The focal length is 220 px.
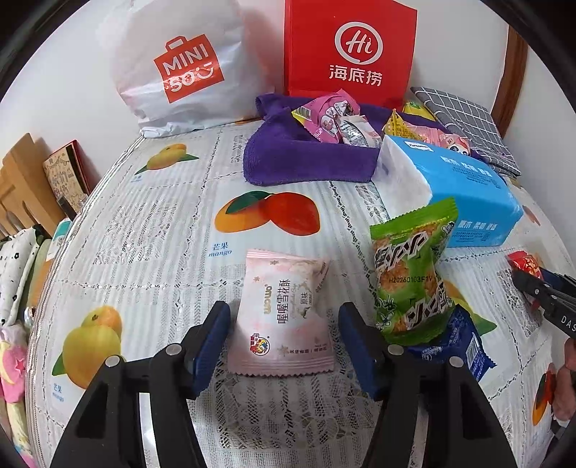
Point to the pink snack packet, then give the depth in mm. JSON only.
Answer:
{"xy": [284, 317], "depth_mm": 113}

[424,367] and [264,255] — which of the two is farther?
[264,255]

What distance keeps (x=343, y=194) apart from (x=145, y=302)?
0.182 metres

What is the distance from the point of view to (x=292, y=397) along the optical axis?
91 millimetres

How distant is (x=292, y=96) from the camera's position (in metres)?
0.304

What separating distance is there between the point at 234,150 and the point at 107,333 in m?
0.230

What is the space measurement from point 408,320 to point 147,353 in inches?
5.69

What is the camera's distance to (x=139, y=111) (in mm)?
251

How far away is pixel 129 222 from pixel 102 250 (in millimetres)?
38

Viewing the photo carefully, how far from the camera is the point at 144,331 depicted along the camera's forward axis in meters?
0.110

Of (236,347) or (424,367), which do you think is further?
(236,347)

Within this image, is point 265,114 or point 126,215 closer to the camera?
point 126,215

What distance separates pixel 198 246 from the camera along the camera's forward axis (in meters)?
0.152

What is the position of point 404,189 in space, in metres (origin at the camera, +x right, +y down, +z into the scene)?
(0.094, -0.046, 0.148)

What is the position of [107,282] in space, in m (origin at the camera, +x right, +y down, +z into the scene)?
(-0.135, 0.025, 0.129)

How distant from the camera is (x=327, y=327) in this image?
0.380 feet

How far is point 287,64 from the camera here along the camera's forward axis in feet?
0.898

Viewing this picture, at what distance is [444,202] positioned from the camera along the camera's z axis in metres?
0.091

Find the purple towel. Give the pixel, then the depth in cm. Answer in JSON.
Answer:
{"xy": [288, 158], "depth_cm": 18.5}
